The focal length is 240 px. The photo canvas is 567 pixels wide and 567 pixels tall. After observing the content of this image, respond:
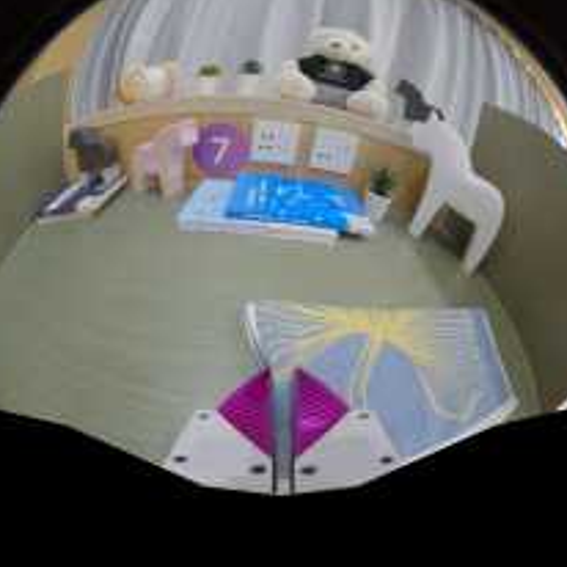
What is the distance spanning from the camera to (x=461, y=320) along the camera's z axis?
263 mm

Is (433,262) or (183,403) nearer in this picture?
(183,403)

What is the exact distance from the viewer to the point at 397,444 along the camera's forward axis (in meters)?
0.153

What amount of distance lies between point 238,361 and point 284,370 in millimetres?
43

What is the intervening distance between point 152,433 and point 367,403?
184mm

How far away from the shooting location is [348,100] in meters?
0.386

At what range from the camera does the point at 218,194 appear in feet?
1.331

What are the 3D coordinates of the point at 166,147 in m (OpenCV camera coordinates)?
(-0.205, -0.237, 0.335)

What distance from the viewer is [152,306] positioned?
0.232 meters

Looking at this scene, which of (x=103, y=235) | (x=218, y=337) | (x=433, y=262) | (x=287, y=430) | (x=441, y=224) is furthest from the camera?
(x=441, y=224)

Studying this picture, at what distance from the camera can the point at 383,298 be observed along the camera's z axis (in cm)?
29.6

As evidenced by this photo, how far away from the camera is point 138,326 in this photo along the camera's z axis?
21.2 centimetres

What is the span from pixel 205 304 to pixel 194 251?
0.095m

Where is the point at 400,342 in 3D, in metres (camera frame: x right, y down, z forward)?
(0.127, 0.065, 0.234)

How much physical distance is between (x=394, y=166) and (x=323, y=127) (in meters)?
0.182

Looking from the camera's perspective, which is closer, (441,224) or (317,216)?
(317,216)

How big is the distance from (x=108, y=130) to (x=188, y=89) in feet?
1.046

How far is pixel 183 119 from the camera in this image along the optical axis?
0.365m

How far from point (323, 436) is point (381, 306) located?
231 mm

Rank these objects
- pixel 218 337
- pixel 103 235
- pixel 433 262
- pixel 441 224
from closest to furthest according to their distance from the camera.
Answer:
pixel 218 337 < pixel 103 235 < pixel 433 262 < pixel 441 224

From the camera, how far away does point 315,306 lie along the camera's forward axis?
264 mm

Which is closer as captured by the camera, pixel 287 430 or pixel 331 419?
pixel 331 419

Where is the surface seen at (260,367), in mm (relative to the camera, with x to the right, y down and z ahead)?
(-21, 75, 207)
